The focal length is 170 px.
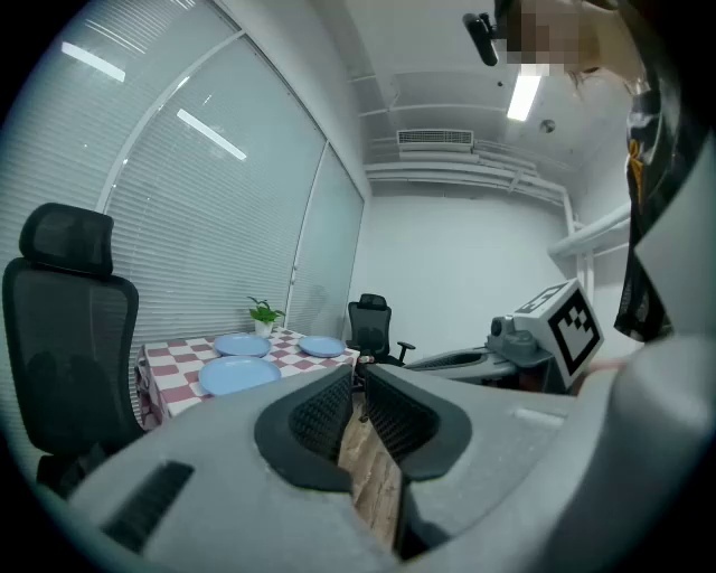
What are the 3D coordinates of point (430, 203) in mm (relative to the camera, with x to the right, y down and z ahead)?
(1048, -1177, 2221)

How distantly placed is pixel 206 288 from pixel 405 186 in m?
2.727

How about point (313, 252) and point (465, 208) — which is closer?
point (313, 252)

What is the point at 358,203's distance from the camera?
2.161 m

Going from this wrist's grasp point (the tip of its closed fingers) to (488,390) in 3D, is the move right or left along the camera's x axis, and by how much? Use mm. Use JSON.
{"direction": "right", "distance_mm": 54}

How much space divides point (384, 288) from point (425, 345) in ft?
2.955

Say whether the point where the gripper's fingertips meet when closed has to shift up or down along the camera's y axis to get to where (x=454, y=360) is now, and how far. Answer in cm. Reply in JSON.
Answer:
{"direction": "down", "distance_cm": 3.4}

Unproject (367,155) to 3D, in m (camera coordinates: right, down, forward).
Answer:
(0.132, -1.867, 2.099)

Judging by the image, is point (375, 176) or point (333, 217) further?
point (375, 176)

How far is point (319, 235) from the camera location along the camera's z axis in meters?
1.450

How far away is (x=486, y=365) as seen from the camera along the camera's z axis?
0.119 m

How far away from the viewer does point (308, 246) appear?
1.329 meters

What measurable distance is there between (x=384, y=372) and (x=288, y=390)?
0.054 meters

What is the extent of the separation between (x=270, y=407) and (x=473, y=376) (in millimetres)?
135

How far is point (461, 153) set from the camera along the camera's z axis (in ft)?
5.122

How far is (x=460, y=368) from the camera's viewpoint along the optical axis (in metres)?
0.122

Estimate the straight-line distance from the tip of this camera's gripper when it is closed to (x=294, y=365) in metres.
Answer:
0.643

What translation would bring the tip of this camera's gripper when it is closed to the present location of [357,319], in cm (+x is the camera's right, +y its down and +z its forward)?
(-1.9, 35.0, 174.7)

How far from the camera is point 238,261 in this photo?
0.803 metres

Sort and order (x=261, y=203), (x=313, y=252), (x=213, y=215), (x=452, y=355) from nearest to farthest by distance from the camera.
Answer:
(x=452, y=355)
(x=213, y=215)
(x=261, y=203)
(x=313, y=252)

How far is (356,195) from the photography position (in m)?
2.047

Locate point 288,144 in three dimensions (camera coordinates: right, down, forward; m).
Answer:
(-0.482, -0.952, 0.915)

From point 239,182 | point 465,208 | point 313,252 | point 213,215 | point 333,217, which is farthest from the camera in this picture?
point 465,208

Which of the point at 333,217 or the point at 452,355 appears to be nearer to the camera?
the point at 452,355

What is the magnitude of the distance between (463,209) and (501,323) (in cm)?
260.3

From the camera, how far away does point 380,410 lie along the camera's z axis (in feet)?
0.279

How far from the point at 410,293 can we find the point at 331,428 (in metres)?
2.130
